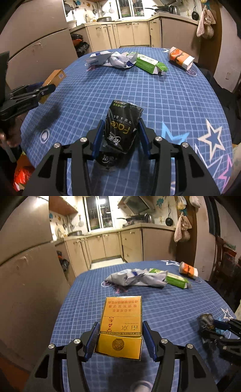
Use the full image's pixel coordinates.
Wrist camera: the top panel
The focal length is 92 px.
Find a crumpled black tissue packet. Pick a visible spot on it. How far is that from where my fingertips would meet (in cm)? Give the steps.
Where the fingertips would meet: at (122, 124), depth ≈ 12.9 cm
Crumpled black tissue packet: at (122, 128), depth ≈ 10.5 cm
Forward = object depth − fingertip depth = 10.5 − 12.9 = -2.4 cm
Right of the fingertips ≈ 0.0 cm
Down from the fingertips ≈ -0.2 cm
Straight-line distance = √(forward² + right² + down²) = √((-2.4)² + 0.0² + (-0.2)²) = 2.4 cm
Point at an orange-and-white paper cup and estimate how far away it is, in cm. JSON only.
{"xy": [181, 58], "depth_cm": 21.7}
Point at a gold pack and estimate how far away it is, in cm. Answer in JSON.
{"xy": [55, 78], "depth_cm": 16.1}
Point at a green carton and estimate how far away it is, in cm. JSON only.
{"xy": [150, 65], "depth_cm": 21.8}
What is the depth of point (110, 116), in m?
0.117
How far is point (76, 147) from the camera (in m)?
0.062
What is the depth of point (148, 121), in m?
0.137
